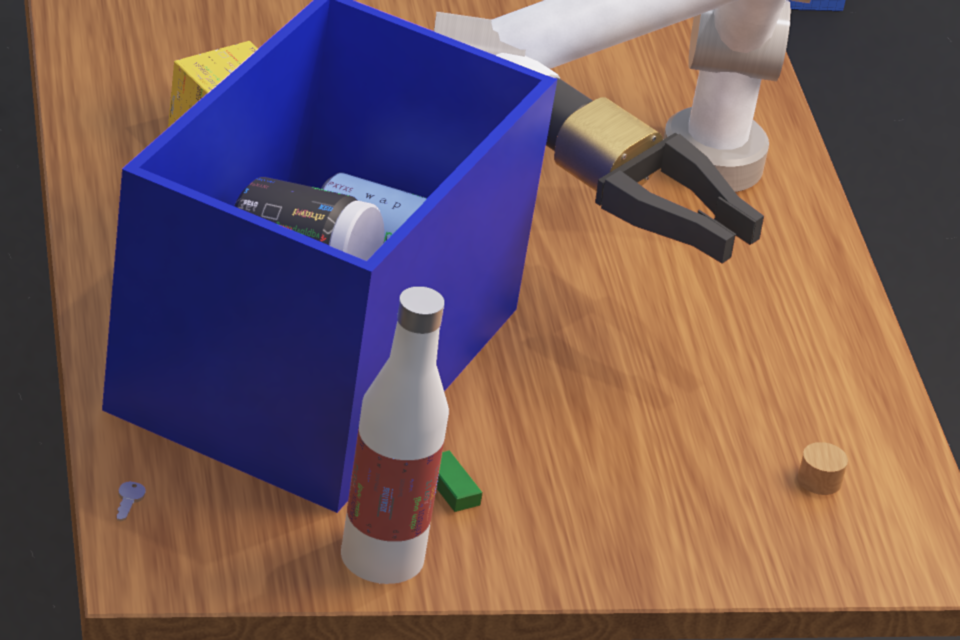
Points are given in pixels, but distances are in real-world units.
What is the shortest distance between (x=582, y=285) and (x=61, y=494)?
2.783ft

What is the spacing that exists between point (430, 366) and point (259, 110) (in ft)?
1.10

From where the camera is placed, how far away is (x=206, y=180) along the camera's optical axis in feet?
8.02

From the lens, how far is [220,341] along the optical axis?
236.0cm

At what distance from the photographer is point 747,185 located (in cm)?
278.8

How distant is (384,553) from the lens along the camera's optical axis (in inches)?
91.46

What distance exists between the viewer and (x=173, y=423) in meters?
2.42

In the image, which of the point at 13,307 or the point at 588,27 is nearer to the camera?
the point at 588,27

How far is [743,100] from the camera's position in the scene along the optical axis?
2749 millimetres

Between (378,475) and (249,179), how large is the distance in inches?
13.34

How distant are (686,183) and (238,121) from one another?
354mm

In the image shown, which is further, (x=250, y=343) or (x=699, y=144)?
(x=699, y=144)

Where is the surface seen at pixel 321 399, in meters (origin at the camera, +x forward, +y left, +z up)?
(2.344, 0.113, -0.056)

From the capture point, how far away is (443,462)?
2433 millimetres

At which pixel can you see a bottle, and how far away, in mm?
(398, 450), 2266 mm

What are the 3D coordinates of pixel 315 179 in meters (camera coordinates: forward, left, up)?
(2.633, 0.131, 0.112)

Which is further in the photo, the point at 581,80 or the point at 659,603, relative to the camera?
the point at 581,80

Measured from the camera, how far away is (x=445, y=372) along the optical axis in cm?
250.7

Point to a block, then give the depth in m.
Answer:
(457, 484), 2.415 m
